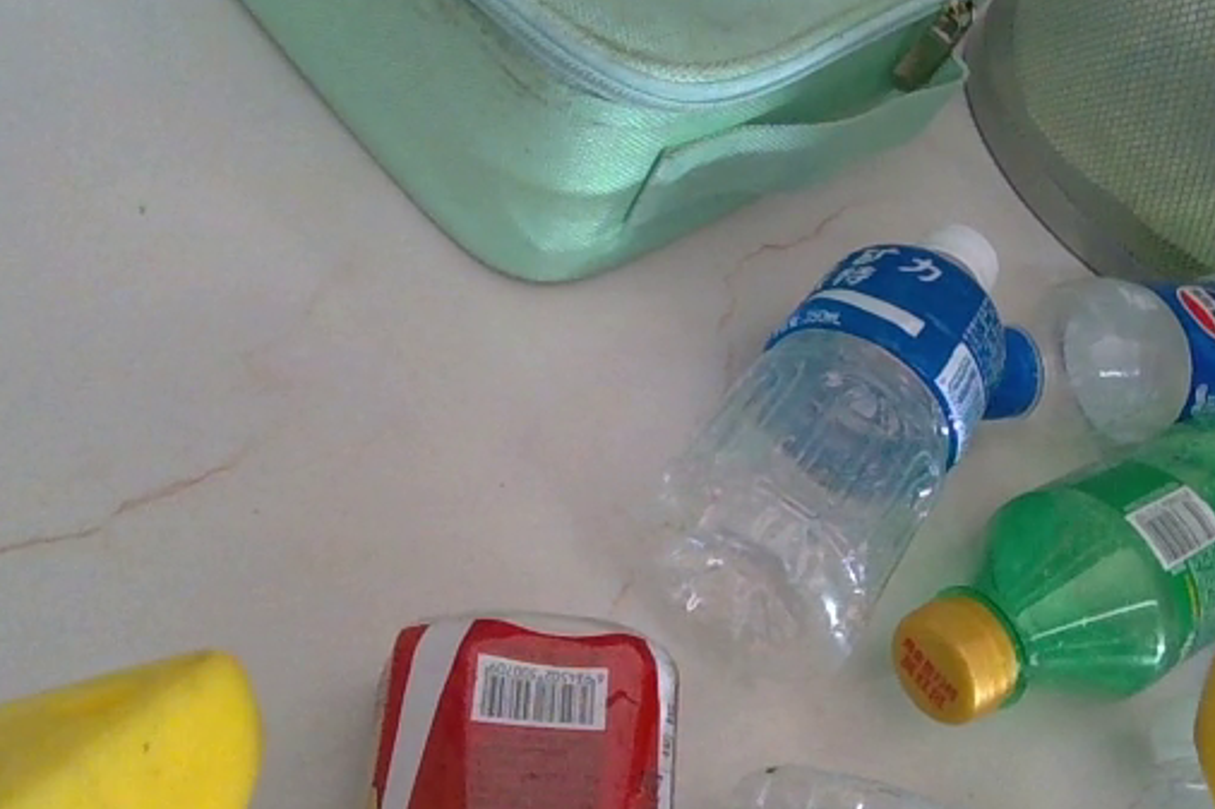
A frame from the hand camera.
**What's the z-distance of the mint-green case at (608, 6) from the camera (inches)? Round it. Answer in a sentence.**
From where the picture was taken, the mint-green case at (608, 6) is about 9 in away.

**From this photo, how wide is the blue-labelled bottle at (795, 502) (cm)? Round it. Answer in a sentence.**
The real-world width of the blue-labelled bottle at (795, 502) is close to 6 cm.

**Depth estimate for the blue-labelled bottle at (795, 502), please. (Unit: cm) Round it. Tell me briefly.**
The depth of the blue-labelled bottle at (795, 502) is 22 cm.

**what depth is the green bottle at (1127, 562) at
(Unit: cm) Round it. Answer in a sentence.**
Relative to the camera, the green bottle at (1127, 562) sits at a depth of 25 cm.

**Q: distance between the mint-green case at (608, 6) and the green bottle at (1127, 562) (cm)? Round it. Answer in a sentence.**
The real-world distance between the mint-green case at (608, 6) and the green bottle at (1127, 562) is approximately 20 cm.

